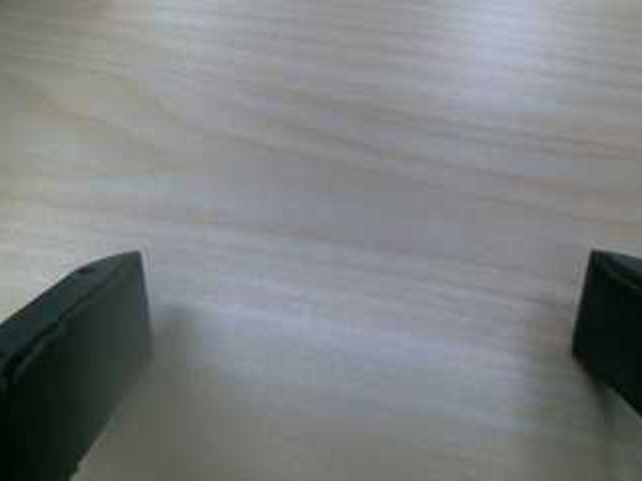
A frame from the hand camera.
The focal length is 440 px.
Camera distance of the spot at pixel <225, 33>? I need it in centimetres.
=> about 14.3 centimetres
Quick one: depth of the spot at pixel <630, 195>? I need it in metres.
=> about 0.115 metres
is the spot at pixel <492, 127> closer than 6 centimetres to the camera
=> no
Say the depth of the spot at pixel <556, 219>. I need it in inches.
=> about 4.5 inches
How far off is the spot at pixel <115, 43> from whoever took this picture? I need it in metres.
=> about 0.140 metres
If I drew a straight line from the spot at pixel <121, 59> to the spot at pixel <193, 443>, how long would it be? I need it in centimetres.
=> about 11.6 centimetres
